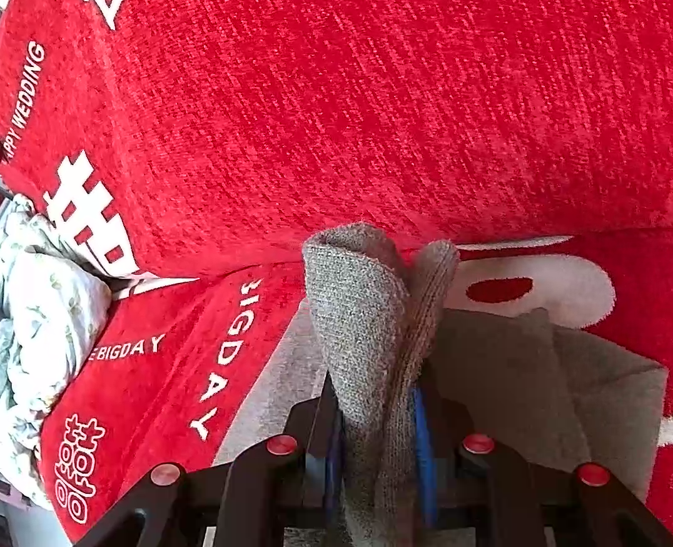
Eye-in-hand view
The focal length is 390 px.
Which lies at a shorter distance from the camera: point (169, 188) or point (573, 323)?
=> point (573, 323)
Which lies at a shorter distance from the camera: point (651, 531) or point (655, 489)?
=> point (651, 531)
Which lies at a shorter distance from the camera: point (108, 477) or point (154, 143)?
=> point (154, 143)
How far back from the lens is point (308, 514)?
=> about 68 mm
